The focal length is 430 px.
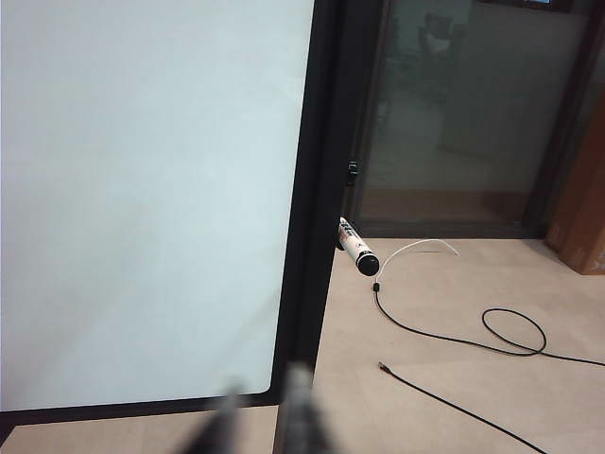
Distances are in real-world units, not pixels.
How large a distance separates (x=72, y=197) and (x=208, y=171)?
0.09 m

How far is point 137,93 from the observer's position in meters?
0.27

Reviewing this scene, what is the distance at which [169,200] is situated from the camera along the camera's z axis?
0.30 metres

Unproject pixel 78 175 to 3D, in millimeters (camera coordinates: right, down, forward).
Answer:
(-149, -33, 281)

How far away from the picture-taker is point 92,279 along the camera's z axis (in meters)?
0.31

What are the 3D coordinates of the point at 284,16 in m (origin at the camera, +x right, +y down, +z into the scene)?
(-0.015, -0.129, 0.266)

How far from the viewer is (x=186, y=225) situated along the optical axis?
1.024ft

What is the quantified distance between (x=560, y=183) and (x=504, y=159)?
393 mm

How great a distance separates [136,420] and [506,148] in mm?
2071

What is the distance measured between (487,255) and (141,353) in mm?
2242

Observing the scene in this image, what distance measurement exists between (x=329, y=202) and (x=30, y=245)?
0.681 feet

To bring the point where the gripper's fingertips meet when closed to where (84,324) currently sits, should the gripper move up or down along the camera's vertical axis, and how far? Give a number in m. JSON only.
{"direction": "down", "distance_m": 0.038}

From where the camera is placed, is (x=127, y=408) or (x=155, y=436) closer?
(x=127, y=408)

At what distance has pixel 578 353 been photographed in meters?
1.60

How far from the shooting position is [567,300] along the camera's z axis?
77.51 inches

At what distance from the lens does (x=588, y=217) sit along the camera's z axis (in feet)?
7.26

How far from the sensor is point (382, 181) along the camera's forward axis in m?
2.17

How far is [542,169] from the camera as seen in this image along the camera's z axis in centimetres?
237.2

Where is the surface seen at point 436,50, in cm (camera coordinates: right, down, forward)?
(57.3, -78.1, 192.9)

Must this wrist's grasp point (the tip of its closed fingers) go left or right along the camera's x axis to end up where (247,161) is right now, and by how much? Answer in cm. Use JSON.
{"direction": "left", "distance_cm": 3.4}

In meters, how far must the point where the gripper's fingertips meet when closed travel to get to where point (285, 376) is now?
0.32

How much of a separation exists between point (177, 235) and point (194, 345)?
0.339 ft

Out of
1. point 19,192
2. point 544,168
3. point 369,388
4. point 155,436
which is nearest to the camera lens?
point 19,192

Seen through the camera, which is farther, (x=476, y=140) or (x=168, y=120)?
(x=476, y=140)

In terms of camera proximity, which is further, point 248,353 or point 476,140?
point 476,140

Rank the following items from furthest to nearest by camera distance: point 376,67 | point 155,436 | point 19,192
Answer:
point 376,67, point 155,436, point 19,192

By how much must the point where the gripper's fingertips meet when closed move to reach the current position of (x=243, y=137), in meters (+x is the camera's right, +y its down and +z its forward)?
(-0.035, -0.097, 0.197)
